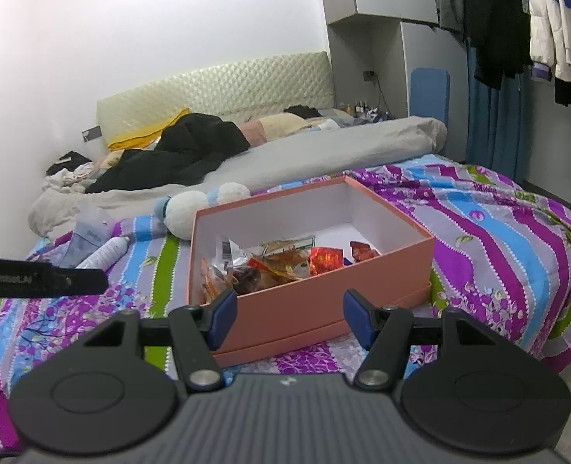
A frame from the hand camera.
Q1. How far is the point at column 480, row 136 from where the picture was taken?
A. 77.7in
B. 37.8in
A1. A. 77.7in

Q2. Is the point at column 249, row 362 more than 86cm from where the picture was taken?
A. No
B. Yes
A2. A. No

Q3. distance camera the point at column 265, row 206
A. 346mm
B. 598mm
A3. B. 598mm

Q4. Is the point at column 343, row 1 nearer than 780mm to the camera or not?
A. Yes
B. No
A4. B. No

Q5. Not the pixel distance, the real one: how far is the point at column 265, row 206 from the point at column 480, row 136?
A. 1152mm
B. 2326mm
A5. B. 2326mm

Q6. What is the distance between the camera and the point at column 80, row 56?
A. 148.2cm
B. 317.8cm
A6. A. 148.2cm

